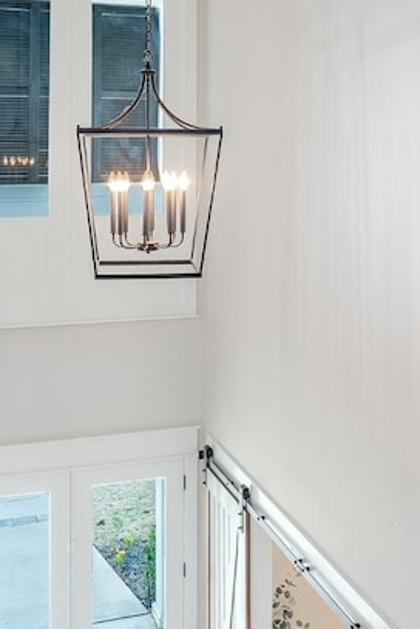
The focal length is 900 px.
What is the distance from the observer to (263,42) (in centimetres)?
405

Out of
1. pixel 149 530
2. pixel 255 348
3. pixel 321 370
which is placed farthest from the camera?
pixel 149 530

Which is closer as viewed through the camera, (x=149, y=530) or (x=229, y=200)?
(x=229, y=200)

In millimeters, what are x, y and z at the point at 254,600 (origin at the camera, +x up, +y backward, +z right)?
(-1403, -4792, 227)

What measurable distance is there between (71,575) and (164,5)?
3.24m

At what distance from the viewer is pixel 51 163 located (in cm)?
486

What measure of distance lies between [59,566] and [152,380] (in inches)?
44.7

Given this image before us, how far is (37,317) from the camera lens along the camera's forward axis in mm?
5013

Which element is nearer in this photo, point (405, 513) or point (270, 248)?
point (405, 513)

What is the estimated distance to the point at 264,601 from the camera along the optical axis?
4.80m

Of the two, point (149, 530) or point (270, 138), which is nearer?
point (270, 138)

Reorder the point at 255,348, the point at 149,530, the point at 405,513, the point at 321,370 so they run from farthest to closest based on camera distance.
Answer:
the point at 149,530 > the point at 255,348 > the point at 321,370 > the point at 405,513

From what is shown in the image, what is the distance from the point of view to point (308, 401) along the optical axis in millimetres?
3816

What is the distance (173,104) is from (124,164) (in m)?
0.44

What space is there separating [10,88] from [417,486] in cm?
304

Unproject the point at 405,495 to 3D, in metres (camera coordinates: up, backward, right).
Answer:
(-0.58, -3.05, 0.64)

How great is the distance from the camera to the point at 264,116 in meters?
4.08

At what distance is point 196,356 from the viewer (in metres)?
5.33

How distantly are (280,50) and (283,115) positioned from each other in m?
0.29

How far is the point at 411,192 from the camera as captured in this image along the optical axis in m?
2.83

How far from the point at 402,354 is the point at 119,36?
275 cm

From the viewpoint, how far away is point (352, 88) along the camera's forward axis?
319cm

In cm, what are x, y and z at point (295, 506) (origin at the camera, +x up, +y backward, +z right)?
(-80, -403, 37)
